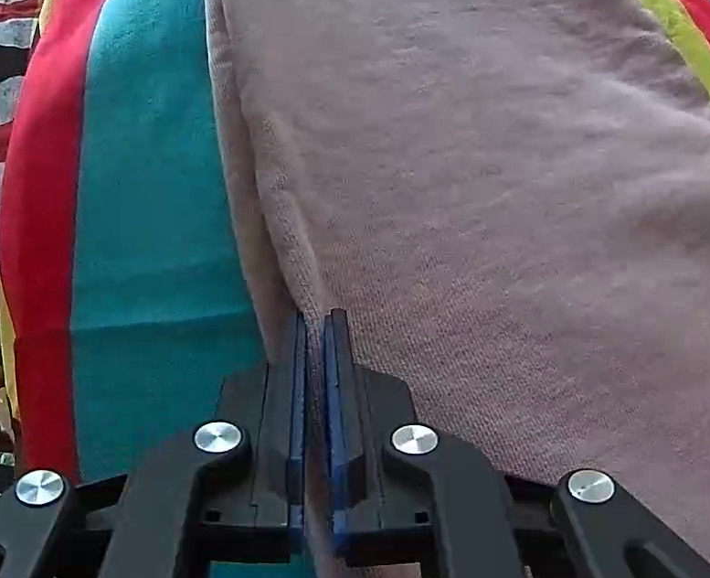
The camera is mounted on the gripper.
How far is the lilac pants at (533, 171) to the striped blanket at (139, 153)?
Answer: 12.8 cm
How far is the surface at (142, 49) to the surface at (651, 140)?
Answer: 19.4 cm
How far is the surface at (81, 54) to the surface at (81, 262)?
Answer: 9.6 cm
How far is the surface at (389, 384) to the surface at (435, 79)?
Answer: 12.1 cm
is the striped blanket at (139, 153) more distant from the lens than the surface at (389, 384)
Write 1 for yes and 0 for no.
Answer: 1
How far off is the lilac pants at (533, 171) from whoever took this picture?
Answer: 16.8 cm
